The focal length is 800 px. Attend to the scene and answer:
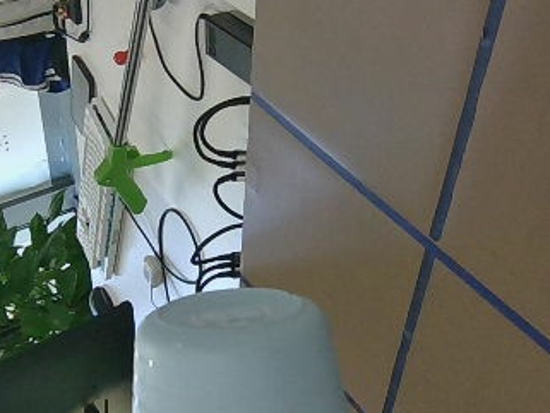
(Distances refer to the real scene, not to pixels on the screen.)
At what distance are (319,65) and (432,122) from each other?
0.400ft

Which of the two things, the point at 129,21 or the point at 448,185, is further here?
the point at 129,21

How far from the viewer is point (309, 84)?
658 millimetres

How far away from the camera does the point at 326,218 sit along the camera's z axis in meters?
0.708

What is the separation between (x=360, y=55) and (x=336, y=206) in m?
0.145

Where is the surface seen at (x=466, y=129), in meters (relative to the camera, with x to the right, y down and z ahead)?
(0.122, -0.050, 0.532)

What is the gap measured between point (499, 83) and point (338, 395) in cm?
31.3

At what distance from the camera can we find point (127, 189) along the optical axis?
1.127 meters

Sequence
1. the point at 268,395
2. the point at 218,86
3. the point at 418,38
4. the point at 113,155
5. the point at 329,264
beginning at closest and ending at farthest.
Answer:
the point at 268,395 → the point at 418,38 → the point at 329,264 → the point at 218,86 → the point at 113,155

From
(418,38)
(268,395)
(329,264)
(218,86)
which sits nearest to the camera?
(268,395)

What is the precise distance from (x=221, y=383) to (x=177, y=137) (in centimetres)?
90.5

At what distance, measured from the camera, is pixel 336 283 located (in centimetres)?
73.2

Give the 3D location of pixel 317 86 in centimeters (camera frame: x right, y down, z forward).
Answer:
(3.4, -9.7, 65.0)

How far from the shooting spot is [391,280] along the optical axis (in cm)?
65.8

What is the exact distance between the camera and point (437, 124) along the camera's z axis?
1.807ft

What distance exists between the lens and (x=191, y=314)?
234 millimetres

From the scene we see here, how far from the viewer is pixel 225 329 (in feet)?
0.722

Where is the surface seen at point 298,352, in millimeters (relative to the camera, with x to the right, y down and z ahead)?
(6, 40, 221)

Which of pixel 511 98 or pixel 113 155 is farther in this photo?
pixel 113 155

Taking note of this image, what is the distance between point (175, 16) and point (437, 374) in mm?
556

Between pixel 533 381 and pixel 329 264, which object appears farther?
pixel 329 264

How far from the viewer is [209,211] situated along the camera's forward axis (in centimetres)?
109.3

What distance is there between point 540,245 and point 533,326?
0.062 metres
